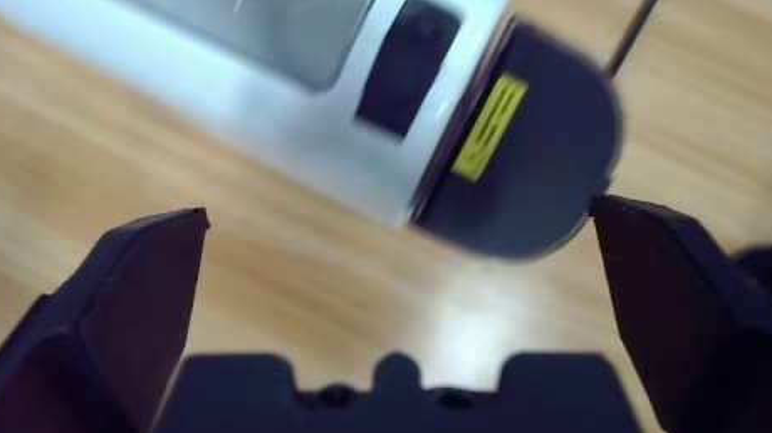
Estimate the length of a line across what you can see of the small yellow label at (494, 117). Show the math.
Real size ≈ 4.9 cm
Edge pixels: (463, 177), (516, 78)
Size in the image = sqrt((516 - 463)^2 + (177 - 78)^2) = 112 px
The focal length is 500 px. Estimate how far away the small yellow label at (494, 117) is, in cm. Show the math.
Depth = focal length * real size / size in the image = 500 * 4.9 / 112 = 21.9 cm
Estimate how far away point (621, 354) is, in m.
0.39
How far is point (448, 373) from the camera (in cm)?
39.1
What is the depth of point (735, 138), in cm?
37.7
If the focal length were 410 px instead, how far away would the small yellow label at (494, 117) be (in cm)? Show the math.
Depth = focal length * real size / size in the image = 410 * 4.9 / 112 = 17.9 cm
